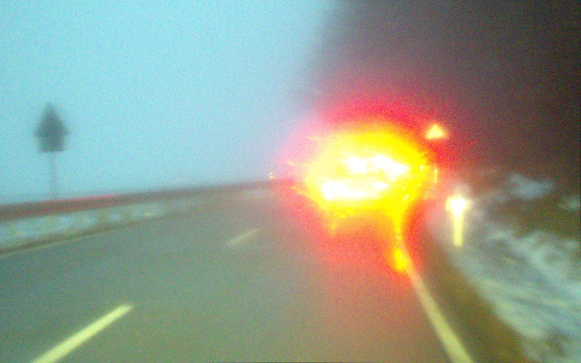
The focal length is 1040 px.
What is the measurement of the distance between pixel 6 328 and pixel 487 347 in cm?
425

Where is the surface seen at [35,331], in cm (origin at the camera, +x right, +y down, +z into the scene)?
(-220, 133, 901)

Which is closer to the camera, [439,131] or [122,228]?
[122,228]

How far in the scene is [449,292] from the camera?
11.9 meters

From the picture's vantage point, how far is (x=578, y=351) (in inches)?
325

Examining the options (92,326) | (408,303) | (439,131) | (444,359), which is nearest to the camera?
(444,359)

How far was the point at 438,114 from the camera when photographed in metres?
42.3

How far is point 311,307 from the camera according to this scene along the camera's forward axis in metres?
10.5

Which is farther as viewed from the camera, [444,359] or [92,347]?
[92,347]

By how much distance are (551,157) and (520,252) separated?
69.6 ft

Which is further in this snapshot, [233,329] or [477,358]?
[233,329]

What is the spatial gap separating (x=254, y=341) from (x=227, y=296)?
2768mm

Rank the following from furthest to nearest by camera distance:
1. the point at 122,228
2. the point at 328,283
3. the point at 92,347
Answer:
the point at 122,228
the point at 328,283
the point at 92,347

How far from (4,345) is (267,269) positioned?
6066mm

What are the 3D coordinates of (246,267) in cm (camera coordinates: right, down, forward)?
(-58, 123, 1427)

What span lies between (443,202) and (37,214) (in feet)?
25.8

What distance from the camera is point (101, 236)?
20.9 m

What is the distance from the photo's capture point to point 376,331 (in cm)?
912

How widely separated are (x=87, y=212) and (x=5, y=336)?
1519cm

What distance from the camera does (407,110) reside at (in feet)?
140

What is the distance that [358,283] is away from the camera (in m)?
12.5

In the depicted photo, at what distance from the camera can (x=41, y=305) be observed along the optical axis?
10.8m

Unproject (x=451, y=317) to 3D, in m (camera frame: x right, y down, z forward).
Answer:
(1.56, 1.33, 9.95)
